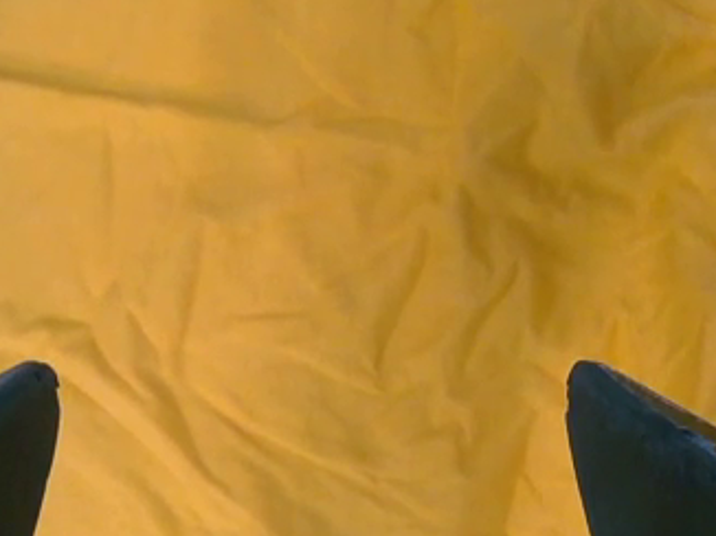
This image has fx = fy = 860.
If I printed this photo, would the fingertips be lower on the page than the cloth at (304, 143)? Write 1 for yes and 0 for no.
1.
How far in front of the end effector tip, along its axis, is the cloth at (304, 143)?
Approx. 14.7 centimetres.
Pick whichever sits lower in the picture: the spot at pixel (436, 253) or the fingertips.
The fingertips.
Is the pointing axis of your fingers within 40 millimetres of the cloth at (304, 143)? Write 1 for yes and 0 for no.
0
